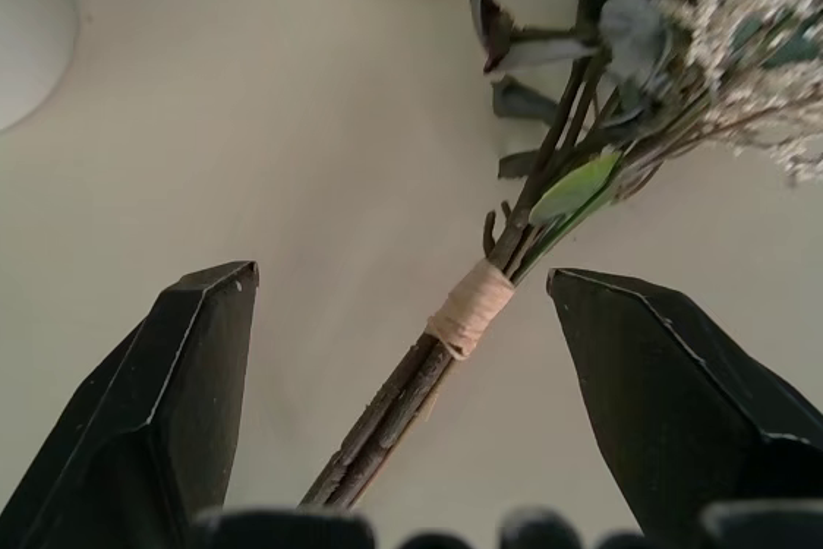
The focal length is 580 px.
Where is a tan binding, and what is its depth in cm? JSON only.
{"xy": [469, 309], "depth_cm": 14.0}
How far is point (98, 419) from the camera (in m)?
0.060
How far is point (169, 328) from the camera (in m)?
0.070
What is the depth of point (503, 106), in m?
0.186
